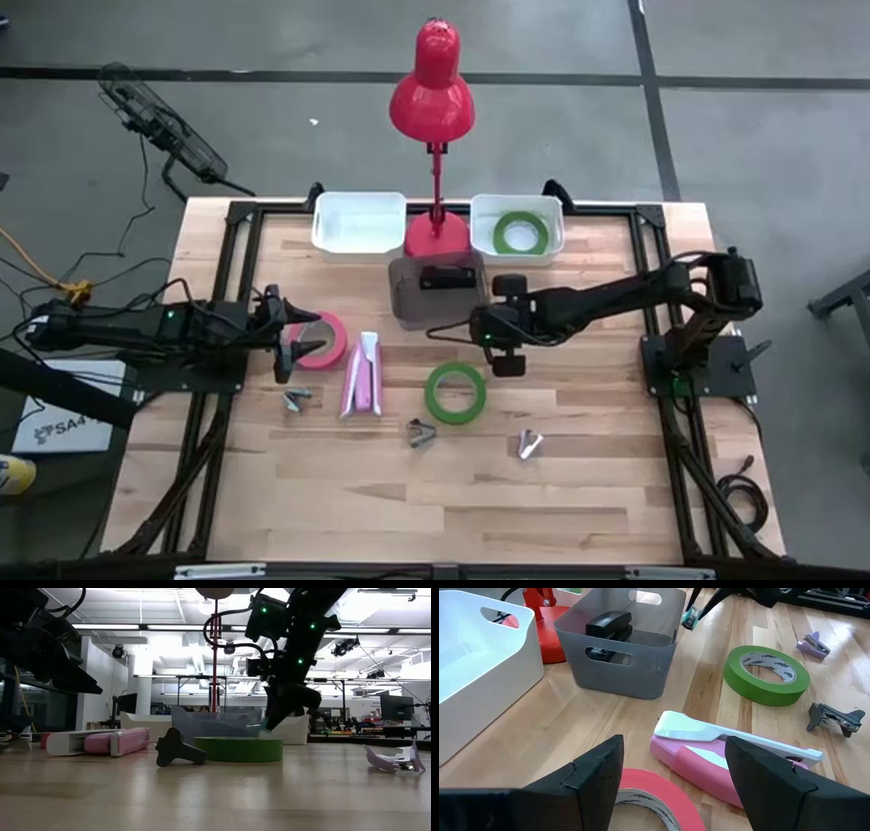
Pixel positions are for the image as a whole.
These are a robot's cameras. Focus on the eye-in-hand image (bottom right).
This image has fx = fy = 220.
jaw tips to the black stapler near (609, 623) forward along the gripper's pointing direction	0.239 metres
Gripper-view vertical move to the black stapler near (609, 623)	up
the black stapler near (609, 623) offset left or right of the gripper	left by 0.078 metres
